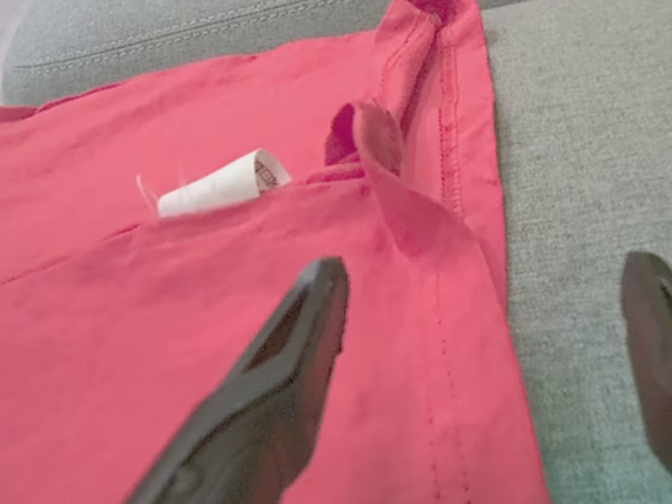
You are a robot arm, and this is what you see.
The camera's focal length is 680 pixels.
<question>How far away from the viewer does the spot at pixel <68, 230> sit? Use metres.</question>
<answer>0.230 m.</answer>
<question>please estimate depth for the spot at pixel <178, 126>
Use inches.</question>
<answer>10.6 in.</answer>
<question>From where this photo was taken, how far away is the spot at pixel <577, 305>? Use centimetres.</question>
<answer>14.0 cm.</answer>
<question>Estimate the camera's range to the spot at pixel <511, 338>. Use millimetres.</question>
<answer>141 mm.</answer>
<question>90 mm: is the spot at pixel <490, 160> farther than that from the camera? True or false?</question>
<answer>True.</answer>
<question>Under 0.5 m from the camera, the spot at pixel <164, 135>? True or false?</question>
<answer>True.</answer>
